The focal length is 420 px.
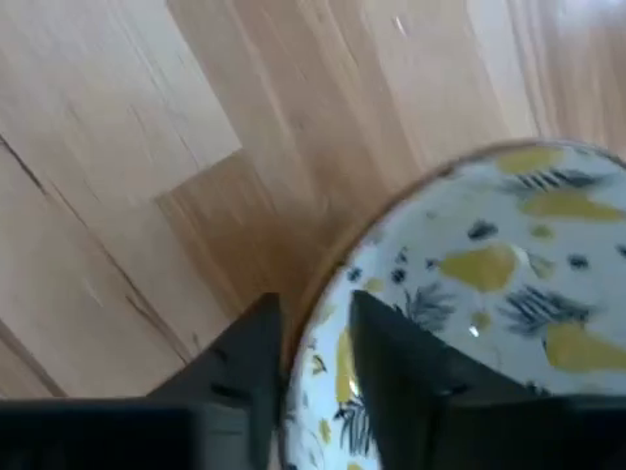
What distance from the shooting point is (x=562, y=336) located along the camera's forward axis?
13.6 cm

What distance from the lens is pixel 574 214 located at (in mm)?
128

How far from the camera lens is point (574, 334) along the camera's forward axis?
13.6cm

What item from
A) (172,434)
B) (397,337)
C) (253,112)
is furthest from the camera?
(253,112)

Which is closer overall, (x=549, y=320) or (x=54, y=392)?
(x=54, y=392)

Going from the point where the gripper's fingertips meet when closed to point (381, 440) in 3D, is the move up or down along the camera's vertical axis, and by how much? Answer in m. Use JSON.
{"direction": "down", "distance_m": 0.021}

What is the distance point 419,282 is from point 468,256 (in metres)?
0.017

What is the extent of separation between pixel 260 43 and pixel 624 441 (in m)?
0.093

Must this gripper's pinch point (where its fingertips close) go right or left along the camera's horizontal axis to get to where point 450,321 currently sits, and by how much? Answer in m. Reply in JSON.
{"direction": "right", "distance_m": 0.040}

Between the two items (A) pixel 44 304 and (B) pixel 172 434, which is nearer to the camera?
(B) pixel 172 434

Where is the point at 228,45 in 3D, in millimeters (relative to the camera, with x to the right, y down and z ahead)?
(-19, -43, 94)

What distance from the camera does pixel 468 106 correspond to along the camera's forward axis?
115mm

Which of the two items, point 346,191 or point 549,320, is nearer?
point 346,191

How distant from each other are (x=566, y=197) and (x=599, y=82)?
3.5 centimetres

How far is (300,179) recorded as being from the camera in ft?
0.340

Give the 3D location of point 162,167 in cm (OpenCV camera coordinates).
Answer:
(-3.4, -1.5, 9.3)

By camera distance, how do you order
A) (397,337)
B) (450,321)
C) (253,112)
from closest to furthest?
(397,337) < (253,112) < (450,321)

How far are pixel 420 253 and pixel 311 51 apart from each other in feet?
0.208

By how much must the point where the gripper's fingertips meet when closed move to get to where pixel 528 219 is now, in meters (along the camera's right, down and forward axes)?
(0.061, -0.023, 0.019)

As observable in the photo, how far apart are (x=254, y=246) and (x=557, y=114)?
93 mm

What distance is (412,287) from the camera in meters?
0.128

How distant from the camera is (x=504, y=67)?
11.7cm

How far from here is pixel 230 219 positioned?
0.100 metres

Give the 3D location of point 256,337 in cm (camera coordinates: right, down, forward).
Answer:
(-1.0, 1.8, 7.6)

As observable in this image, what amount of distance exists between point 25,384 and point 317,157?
0.283 ft

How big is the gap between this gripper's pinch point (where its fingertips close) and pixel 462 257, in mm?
49

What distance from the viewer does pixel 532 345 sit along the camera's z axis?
137 millimetres
